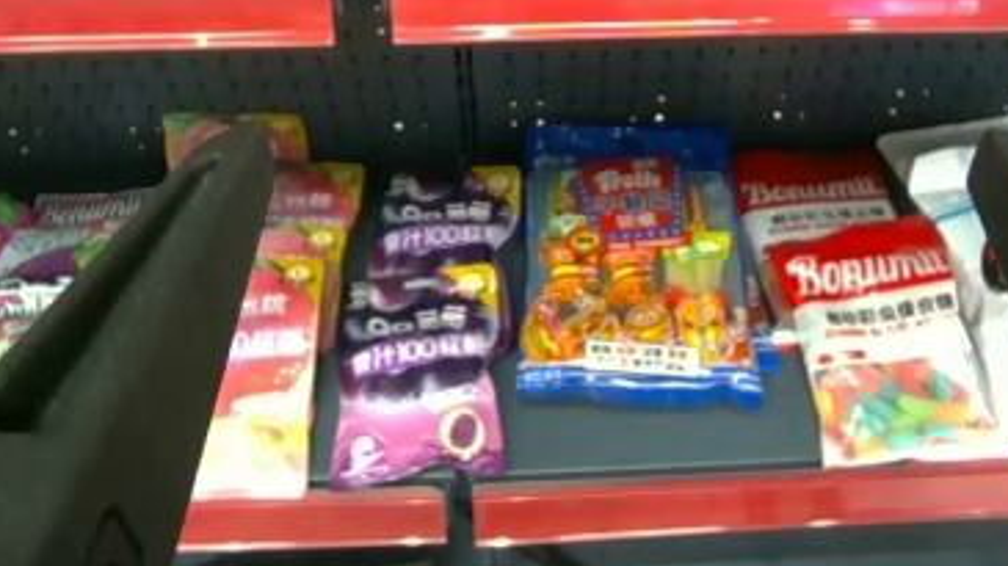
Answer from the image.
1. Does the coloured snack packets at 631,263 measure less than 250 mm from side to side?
yes
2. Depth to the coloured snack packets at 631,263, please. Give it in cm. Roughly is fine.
Depth: 62 cm.
